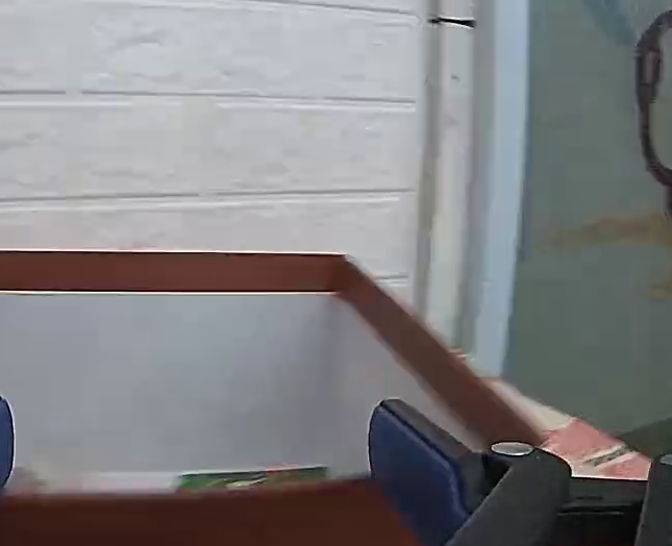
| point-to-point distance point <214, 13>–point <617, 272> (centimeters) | 49.3 |
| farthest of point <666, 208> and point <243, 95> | point <666, 208> |
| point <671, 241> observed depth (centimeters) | 81.9 |
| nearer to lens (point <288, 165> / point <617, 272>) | point <288, 165> |
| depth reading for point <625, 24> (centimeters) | 72.0 |
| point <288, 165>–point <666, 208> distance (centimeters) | 45.4 |
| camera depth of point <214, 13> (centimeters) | 54.7 |
